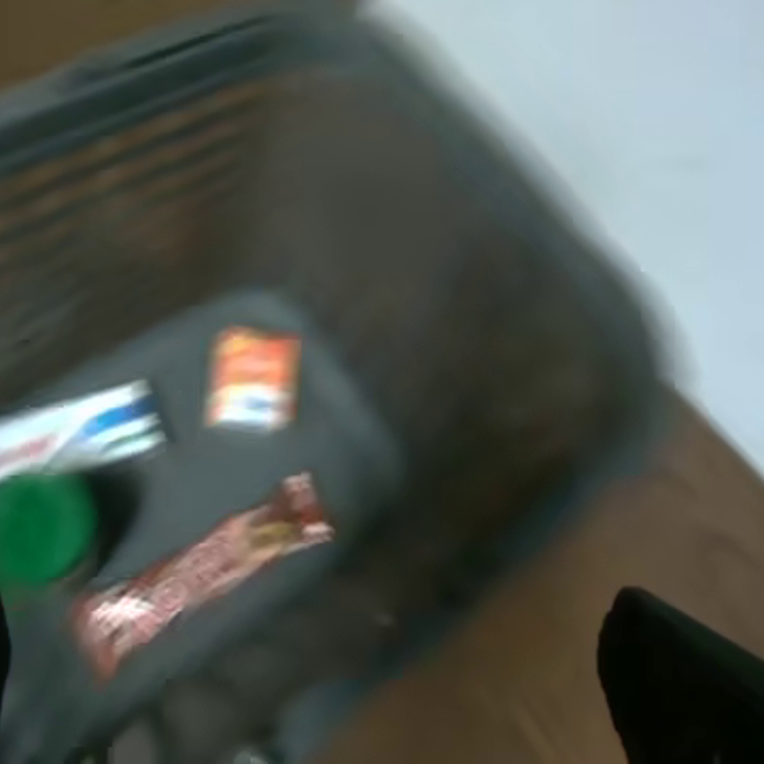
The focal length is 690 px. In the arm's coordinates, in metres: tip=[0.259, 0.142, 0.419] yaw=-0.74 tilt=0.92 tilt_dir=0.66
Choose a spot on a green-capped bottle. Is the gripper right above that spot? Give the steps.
Green-capped bottle: pixel (32, 529)
Where the gripper would land: (169, 690)
Offset right in the picture ≈ -0.088 m
Offset up in the picture ≈ 0.081 m
Picture right, in the arm's axes = (cos(yaw), sin(yaw)) = (cos(-0.74), sin(-0.74)) = (0.738, -0.674)
Picture up, in the arm's axes = (-sin(yaw), cos(yaw)) = (0.674, 0.738)
Move = offset right × picture right + offset up × picture up = -0.088 × (0.738, -0.674) + 0.081 × (0.674, 0.738) = (-0.010, 0.119) m
New position = tip + move = (0.259, 0.142) + (-0.010, 0.119) = (0.249, 0.261) m
Length of the move = √((-0.010)² + 0.119²) = 0.119 m
Lined up (within 0.02 m)? 0.119 ≥ 0.02, so no
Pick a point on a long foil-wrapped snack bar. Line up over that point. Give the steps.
Long foil-wrapped snack bar: pixel (200, 567)
Where the gripper would land: (169, 690)
Offset right in the picture ≈ 0.014 m
Offset up in the picture ≈ 0.078 m
Picture right, in the arm's axes = (cos(yaw), sin(yaw)) = (cos(-0.74), sin(-0.74)) = (0.738, -0.674)
Picture up, in the arm's axes = (-sin(yaw), cos(yaw)) = (0.674, 0.738)
Move = offset right × picture right + offset up × picture up = 0.014 × (0.738, -0.674) + 0.078 × (0.674, 0.738) = (0.063, 0.048) m
New position = tip + move = (0.259, 0.142) + (0.063, 0.048) = (0.322, 0.190) m
Length of the move = √(0.063² + 0.048²) = 0.079 m
Lined up to begin with (within 0.02 m)? 0.079 ≥ 0.02, so no
